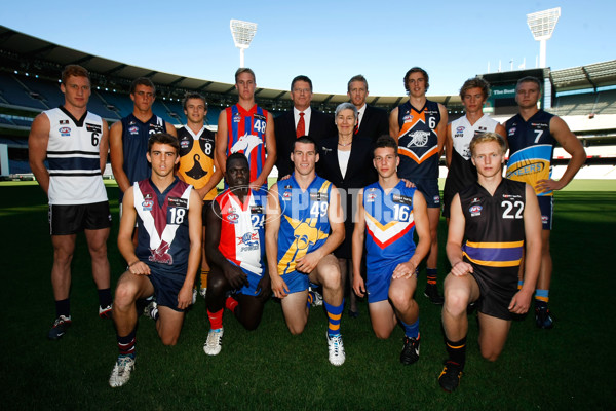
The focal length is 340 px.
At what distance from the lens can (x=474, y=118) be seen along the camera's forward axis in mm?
3996

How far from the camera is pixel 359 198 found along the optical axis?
338cm

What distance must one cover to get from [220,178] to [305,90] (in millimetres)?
1497

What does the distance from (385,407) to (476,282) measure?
4.02 feet

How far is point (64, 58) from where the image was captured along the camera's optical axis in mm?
29797

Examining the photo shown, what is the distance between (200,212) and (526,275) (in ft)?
9.05

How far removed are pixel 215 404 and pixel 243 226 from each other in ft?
5.32

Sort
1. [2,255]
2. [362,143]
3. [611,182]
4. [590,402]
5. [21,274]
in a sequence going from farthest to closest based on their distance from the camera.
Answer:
1. [611,182]
2. [2,255]
3. [21,274]
4. [362,143]
5. [590,402]

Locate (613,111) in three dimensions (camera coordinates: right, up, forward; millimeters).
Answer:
(37484, 11529, 41594)

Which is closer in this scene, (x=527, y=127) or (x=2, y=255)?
(x=527, y=127)

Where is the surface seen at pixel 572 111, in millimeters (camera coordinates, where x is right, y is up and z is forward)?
(34931, 12412, 44781)

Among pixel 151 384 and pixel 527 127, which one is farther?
pixel 527 127

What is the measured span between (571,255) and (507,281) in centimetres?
441

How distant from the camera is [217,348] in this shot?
2.90 m

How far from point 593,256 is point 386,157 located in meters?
5.16

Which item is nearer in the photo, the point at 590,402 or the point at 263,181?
the point at 590,402

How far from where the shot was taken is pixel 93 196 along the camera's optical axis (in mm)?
3453

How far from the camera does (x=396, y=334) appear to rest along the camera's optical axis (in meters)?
3.26

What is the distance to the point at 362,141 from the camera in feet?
12.1

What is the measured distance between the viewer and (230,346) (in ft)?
9.83

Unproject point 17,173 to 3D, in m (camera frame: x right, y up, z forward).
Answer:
(-27.52, 3.07, 32.16)

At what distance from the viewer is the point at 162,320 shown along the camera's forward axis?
299 centimetres

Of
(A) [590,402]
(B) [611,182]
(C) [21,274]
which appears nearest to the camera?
(A) [590,402]
